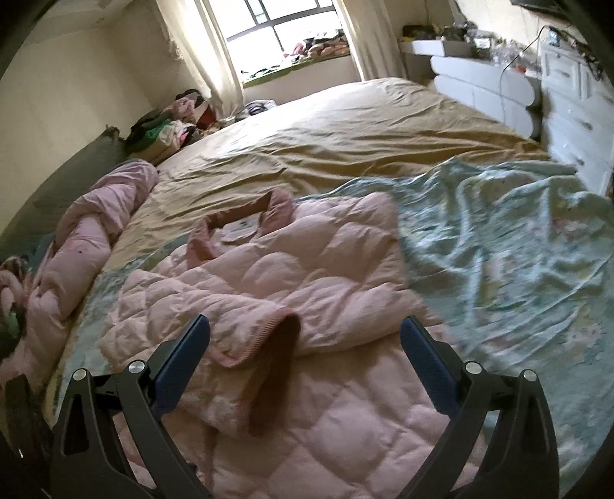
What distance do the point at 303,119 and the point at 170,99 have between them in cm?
225.6

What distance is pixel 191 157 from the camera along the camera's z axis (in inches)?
46.11

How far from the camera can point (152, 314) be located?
0.267 metres

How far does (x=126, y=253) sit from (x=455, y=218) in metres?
0.936

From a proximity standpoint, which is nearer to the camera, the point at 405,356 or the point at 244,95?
the point at 405,356

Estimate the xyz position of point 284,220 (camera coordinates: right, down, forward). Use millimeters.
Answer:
(-33, -52, 381)

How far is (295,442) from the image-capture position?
163 mm

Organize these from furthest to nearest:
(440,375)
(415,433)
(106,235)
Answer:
(106,235) > (415,433) > (440,375)

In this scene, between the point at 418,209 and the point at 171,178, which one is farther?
the point at 171,178

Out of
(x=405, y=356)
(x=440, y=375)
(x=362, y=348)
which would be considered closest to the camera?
(x=440, y=375)

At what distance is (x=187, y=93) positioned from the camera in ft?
6.149

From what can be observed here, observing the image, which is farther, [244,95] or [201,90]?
[244,95]

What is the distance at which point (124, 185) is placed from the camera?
33.37 inches

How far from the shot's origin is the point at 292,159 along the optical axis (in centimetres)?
60.5

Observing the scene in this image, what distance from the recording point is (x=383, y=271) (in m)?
0.245

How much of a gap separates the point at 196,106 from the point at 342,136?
1.942 meters

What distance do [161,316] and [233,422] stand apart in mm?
171

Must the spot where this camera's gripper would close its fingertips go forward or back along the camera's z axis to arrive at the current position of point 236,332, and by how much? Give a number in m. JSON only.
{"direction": "forward", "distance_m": 0.069}

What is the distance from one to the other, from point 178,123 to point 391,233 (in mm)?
2050

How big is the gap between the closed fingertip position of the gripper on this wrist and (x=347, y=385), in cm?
11.3

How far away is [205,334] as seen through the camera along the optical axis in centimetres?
10.4

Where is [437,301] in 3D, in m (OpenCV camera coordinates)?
(0.151, 0.056, 0.235)

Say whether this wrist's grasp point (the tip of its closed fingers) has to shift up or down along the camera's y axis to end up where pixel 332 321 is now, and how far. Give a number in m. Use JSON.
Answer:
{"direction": "down", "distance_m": 0.031}

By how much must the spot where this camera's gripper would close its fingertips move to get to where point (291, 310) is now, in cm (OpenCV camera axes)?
(-1.4, 1.5, 7.5)

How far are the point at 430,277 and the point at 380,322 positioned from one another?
9.9 centimetres

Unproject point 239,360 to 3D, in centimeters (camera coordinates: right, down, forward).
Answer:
(-5.7, 9.2, 18.2)

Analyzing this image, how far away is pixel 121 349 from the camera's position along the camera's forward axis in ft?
0.773
